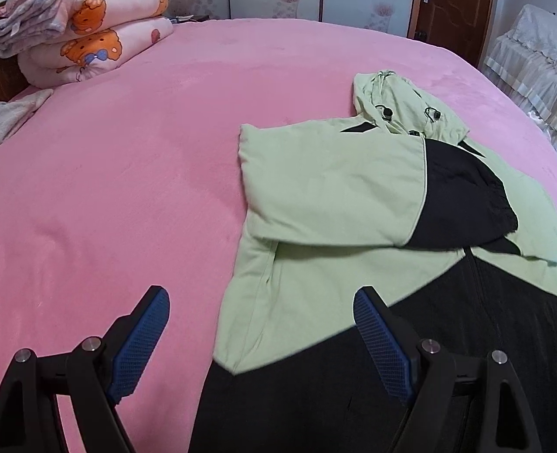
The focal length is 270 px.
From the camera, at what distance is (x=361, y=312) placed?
4.28 inches

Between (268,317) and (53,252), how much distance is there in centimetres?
28.0

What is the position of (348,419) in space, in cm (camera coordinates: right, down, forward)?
(6.0, 15.5, 17.1)

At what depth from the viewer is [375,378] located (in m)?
0.191

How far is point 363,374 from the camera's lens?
193mm

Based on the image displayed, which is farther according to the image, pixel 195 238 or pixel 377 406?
pixel 195 238

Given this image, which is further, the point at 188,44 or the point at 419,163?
the point at 188,44

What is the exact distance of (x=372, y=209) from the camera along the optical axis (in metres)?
0.305

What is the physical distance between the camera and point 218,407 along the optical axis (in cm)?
17.3

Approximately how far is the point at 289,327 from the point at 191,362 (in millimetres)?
89

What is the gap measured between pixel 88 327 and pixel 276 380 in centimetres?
19.0

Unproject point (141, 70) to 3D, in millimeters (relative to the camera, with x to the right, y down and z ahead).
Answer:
(-411, -476, 638)

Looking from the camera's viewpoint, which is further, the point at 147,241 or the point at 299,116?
the point at 299,116

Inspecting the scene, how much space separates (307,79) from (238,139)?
30.1cm

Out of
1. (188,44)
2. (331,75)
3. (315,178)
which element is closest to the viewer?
(315,178)

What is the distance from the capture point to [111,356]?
0.063 meters

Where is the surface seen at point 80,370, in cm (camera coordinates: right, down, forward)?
(-5.5, 4.2, 5.3)

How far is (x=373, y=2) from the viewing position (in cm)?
138.8

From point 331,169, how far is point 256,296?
0.196 meters

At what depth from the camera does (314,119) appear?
0.444 metres

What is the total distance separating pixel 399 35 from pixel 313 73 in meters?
1.719

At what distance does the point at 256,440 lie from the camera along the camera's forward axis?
15.9cm

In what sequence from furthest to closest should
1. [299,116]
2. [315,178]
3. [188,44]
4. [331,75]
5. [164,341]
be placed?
1. [188,44]
2. [331,75]
3. [299,116]
4. [315,178]
5. [164,341]
